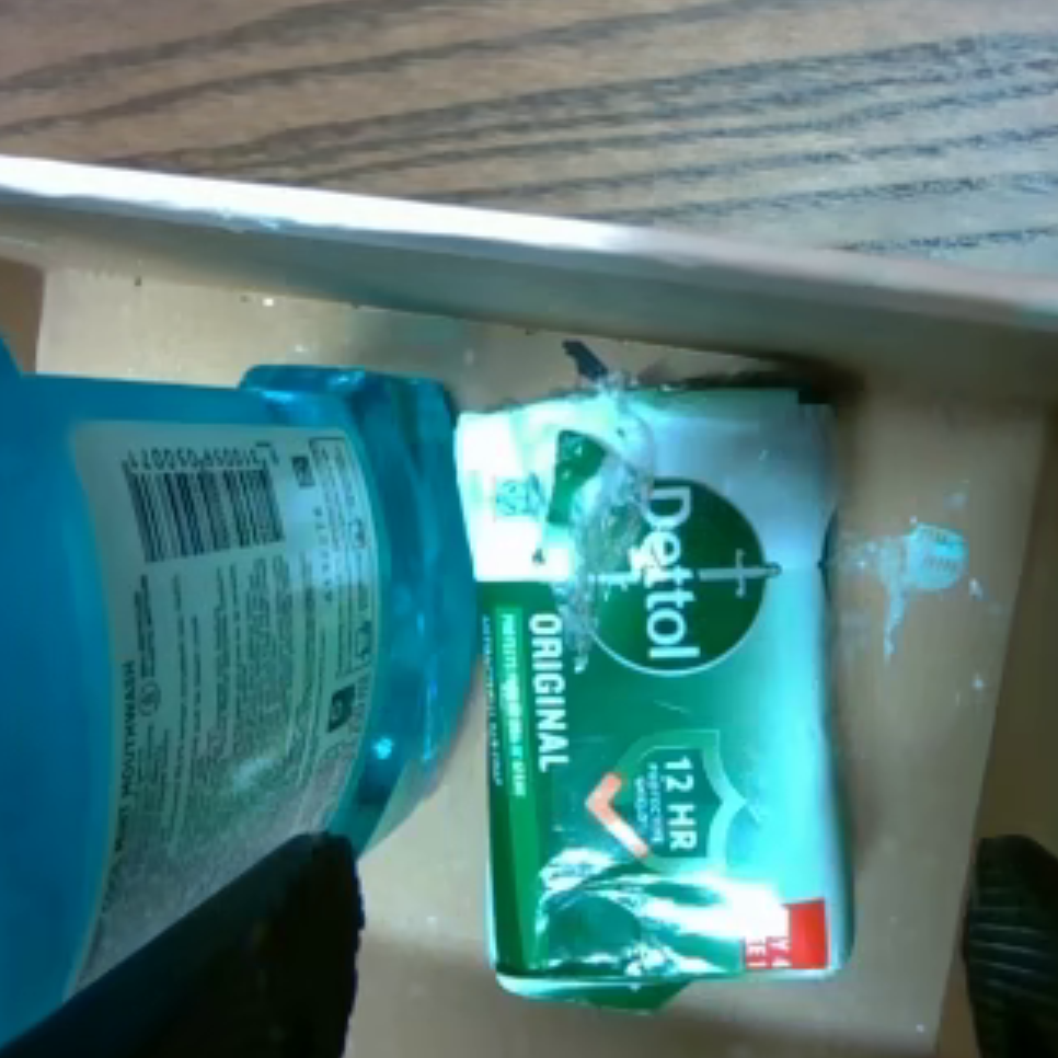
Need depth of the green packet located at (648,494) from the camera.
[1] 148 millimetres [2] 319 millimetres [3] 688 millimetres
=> [1] 148 millimetres
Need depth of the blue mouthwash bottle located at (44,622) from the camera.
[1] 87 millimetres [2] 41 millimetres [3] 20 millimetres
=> [1] 87 millimetres
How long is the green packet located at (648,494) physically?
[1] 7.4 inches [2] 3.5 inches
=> [2] 3.5 inches
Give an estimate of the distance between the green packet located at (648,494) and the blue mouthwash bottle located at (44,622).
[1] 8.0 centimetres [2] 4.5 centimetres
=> [1] 8.0 centimetres
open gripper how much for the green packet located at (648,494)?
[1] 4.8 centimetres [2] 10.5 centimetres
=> [1] 4.8 centimetres
